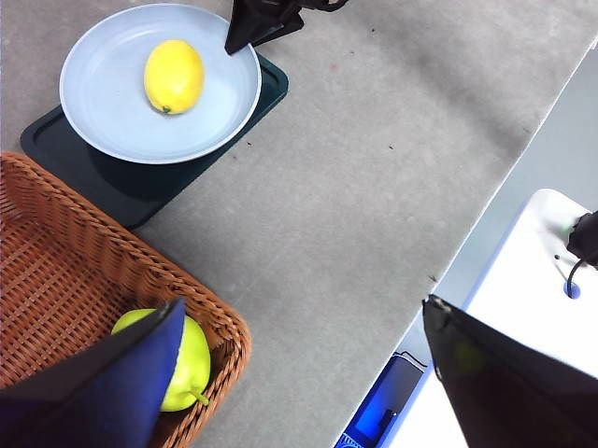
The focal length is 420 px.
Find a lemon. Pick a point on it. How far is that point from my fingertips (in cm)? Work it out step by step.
Where the fingertips would meet: at (309, 326), depth ≈ 12.3 cm
Lemon: at (175, 76), depth ≈ 43.1 cm
Forward = object depth - fingertip depth = 43.1 - 12.3 = 30.8 cm
Right of the fingertips ≈ -13.3 cm
Down from the fingertips ≈ -18.0 cm
Straight-line distance = sqrt(forward^2 + right^2 + down^2) = sqrt(30.8^2 + (-13.3)^2 + (-18.0)^2) = 38.1 cm
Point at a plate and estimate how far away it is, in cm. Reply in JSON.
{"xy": [113, 131], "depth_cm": 44.6}
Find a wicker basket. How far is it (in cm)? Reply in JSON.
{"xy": [56, 271], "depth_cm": 38.4}
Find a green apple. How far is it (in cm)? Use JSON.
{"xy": [197, 358], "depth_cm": 30.8}
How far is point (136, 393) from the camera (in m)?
0.085
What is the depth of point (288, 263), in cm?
42.4
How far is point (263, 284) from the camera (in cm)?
41.3
